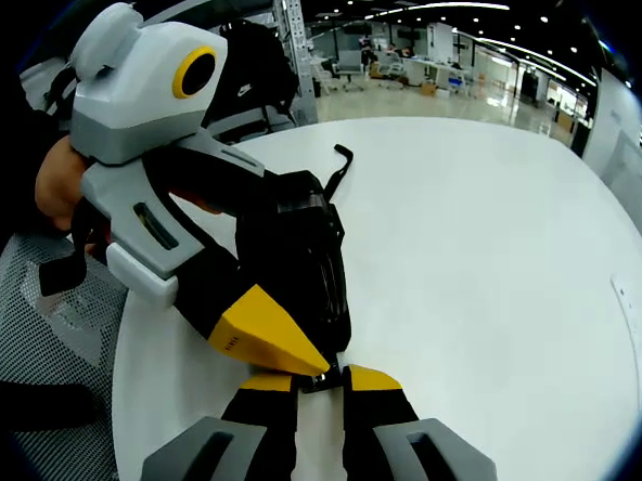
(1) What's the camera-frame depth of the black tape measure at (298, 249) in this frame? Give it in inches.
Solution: That's 3.9 inches.
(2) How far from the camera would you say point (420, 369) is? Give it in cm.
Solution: Roughly 11.0 centimetres from the viewpoint.
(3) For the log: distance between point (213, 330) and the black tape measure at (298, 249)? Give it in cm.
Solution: approx 4.9 centimetres
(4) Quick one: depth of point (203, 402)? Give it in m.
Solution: About 0.107 metres from the camera.
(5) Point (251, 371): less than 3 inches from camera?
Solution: nope
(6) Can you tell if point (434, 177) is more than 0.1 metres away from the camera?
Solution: yep
